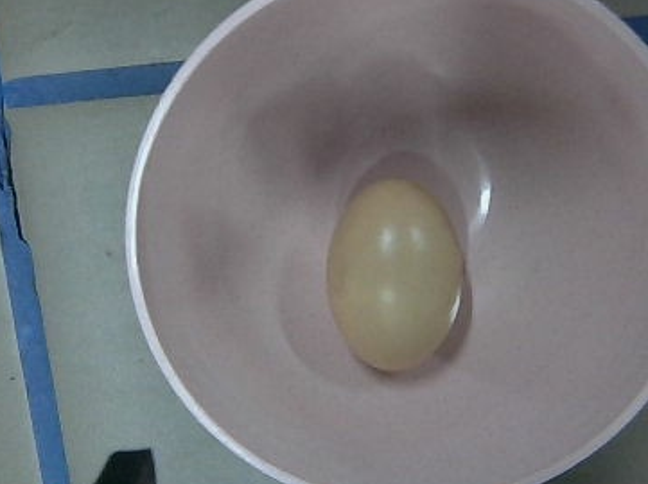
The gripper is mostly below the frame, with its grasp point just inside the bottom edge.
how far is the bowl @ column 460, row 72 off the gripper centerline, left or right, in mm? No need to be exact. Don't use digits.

right: twenty-six millimetres

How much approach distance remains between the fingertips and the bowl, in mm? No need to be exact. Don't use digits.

one hundred nine millimetres

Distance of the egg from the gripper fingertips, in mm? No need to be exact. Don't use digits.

ninety-three millimetres

